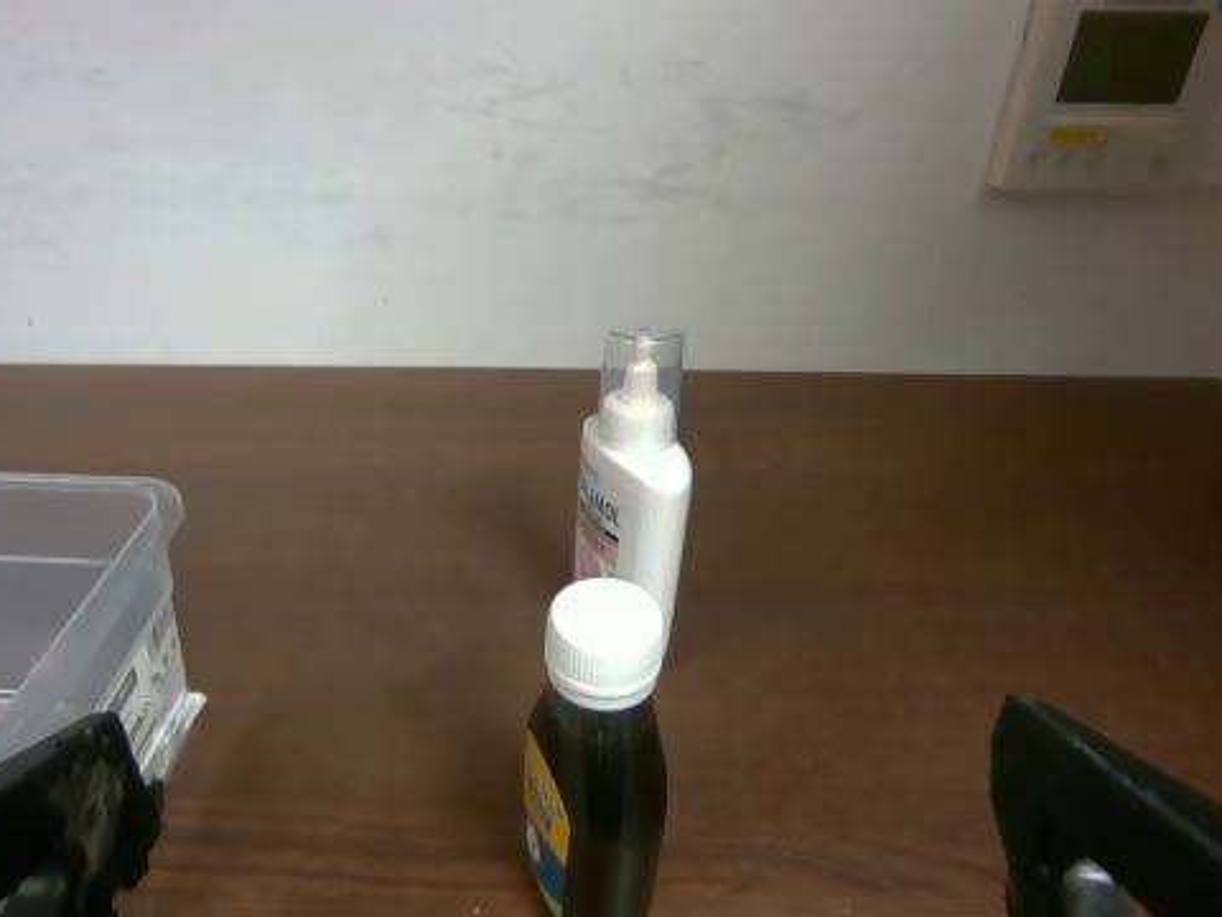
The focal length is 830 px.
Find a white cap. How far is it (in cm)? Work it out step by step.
Pixel: (607, 635)
Opposite edges: (605, 579), (605, 709)
Apparent span = 709 - 579 = 130 px
Actual span ≈ 3.3 cm
Distance = focal length * actual span / apparent span = 830 * 3.3 / 130 = 21.1 cm
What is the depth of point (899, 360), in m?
0.624
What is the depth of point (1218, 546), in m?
0.433
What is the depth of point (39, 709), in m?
0.214
